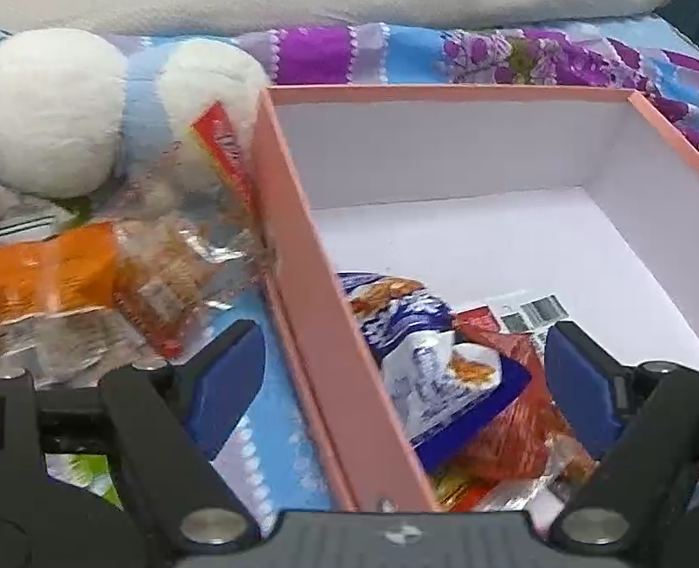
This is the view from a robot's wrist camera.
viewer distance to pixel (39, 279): 0.352 meters
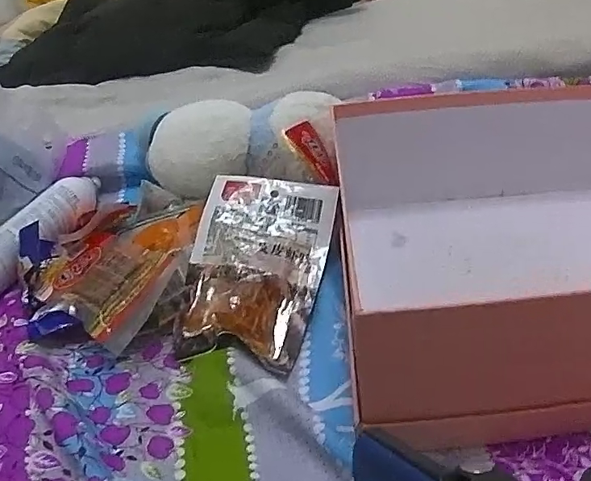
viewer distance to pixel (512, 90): 0.550 meters
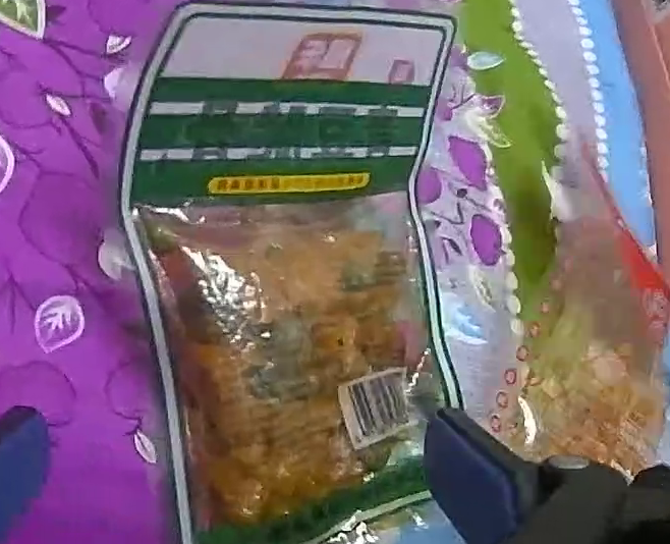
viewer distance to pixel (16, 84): 0.189 meters
